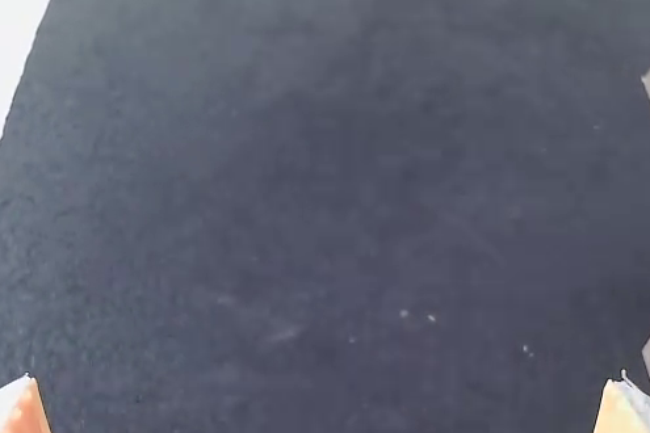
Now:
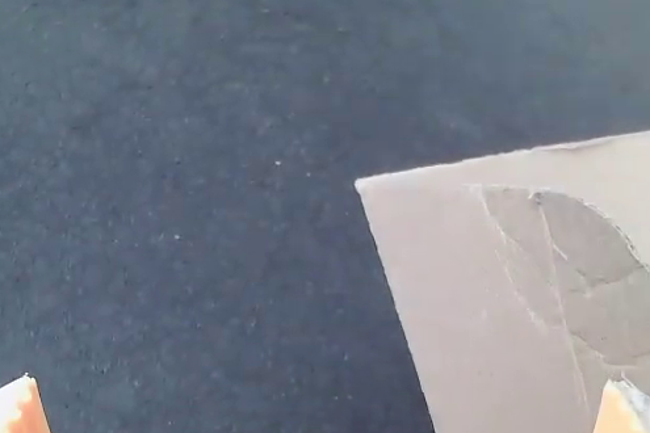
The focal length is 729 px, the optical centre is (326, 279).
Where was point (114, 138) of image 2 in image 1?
[507, 101]
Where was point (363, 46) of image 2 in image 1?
[641, 80]
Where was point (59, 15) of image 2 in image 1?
[463, 36]
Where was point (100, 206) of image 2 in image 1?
[501, 129]
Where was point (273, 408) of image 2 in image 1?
[595, 231]
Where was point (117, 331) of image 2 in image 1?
[513, 184]
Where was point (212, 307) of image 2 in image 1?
[563, 182]
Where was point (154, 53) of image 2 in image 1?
[524, 65]
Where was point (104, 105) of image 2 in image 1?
[499, 85]
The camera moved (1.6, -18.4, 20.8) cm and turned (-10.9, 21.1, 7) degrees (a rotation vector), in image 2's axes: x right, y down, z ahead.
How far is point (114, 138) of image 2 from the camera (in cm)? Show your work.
Same point in image 1: (507, 101)
Lens distortion: too large to triangulate
Depth by eye ≈ 31.3 cm
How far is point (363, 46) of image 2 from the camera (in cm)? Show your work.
Same point in image 1: (641, 80)
Lens distortion: too large to triangulate
Depth by eye ≈ 38.1 cm
